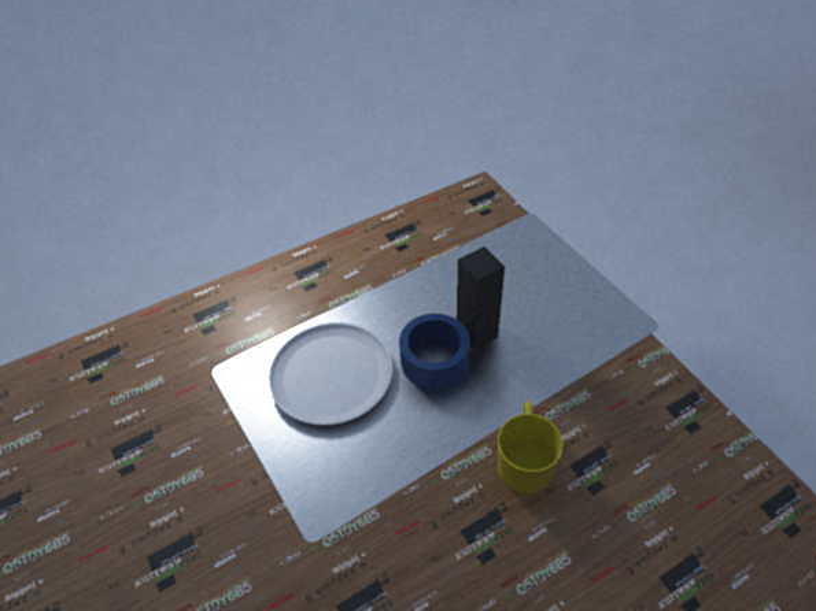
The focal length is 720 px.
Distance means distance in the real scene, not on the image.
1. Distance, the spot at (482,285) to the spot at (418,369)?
5.8 inches.
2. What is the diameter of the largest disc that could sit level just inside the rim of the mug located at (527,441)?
3.0 inches.
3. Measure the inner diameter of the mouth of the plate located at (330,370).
6.6 inches.
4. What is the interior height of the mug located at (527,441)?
2.3 inches.
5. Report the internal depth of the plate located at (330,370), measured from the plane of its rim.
0.4 inches.
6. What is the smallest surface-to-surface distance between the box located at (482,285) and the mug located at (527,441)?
5.1 inches.
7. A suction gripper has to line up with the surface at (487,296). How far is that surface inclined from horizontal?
90°.
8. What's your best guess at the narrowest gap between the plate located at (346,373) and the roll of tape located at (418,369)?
0.5 inches.
